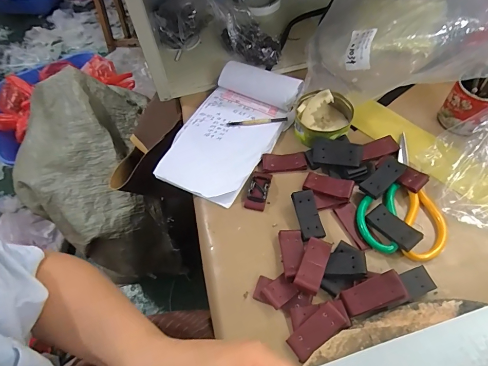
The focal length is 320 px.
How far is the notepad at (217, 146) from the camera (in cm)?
48.9
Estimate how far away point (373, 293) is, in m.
0.33
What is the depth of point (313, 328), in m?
0.33
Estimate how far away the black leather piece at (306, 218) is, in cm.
40.5
